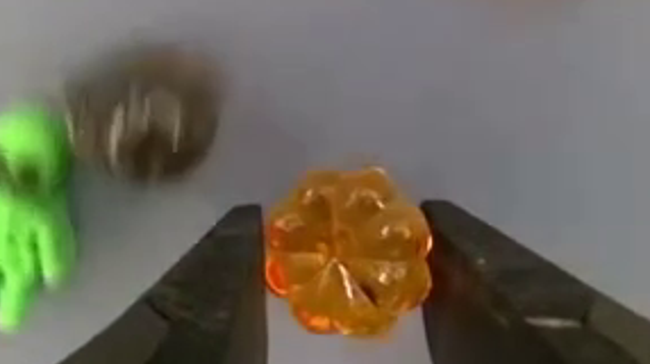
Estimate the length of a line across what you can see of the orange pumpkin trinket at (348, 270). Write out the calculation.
True size ≈ 2.2 cm
Opposite edges: (348, 171), (348, 335)
Size in pixels = 335 − 171 = 164 px
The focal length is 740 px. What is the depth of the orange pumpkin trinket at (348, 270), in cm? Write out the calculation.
Distance = focal length × true size ÷ size in pixels = 740 × 2.2 ÷ 164 = 9.9 cm
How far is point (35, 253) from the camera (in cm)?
11.3
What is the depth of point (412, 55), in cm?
10.9
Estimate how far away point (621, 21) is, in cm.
10.6
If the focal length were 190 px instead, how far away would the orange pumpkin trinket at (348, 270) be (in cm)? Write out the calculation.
Distance = focal length × true size ÷ size in pixels = 190 × 2.2 ÷ 164 = 2.5 cm
